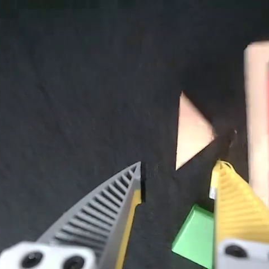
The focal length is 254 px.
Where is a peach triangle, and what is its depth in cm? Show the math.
Pixel: (192, 132)
Edge pixels: (177, 130), (215, 132)
Apparent size = √((215 − 177)² + (132 − 130)²) = 38 px
Physical size ≈ 2.2 cm
Distance from the camera = focal length × physical size / apparent size = 254 × 2.2 / 38 = 14.7 cm
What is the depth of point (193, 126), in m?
0.156
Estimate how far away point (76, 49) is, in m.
0.162
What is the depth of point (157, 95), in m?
0.161
